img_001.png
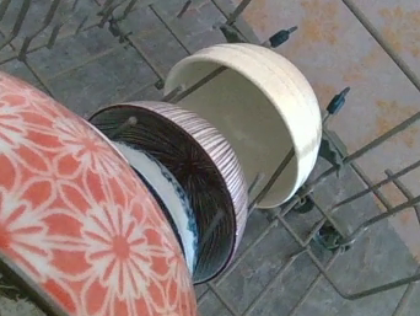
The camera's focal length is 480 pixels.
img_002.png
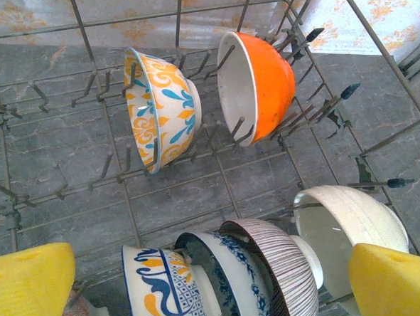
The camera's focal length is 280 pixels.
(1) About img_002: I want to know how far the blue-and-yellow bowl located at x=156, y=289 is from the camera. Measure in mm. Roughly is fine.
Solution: 172
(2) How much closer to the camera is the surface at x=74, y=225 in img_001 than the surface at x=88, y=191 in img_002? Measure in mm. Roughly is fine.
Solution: 262
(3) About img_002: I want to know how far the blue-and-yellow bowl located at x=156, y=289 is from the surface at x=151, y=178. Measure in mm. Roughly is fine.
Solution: 183
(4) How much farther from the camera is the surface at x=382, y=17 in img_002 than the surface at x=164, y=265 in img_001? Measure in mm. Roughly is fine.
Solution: 331
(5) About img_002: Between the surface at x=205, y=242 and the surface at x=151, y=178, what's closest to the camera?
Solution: surface at x=205, y=242
